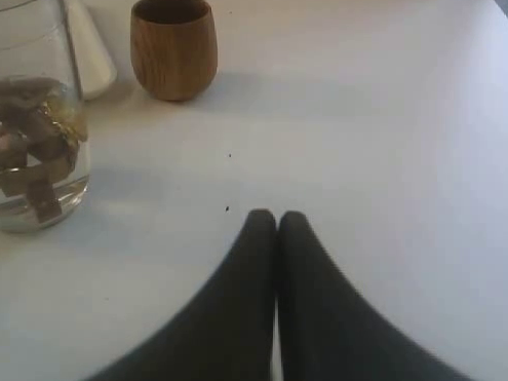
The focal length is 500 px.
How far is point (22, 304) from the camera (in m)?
0.29
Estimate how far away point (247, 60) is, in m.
0.54
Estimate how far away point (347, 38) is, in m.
0.59
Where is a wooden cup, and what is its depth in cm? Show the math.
Location: (173, 46)
Endpoints: (130, 47), (217, 47)
Span in pixels = 217 − 130 = 87 px
True span ≈ 7.4 cm
Depth = focal length × true span ÷ span in pixels = 500 × 7.4 ÷ 87 = 42.5 cm
